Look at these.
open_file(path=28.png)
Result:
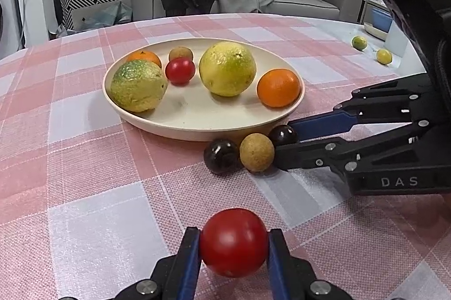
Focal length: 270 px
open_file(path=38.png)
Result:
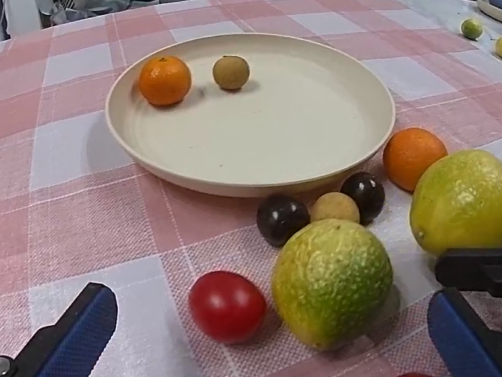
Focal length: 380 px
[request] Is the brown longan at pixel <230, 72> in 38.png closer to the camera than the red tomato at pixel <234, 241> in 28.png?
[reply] No.
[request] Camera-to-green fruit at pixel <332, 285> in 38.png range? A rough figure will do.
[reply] 5 inches.
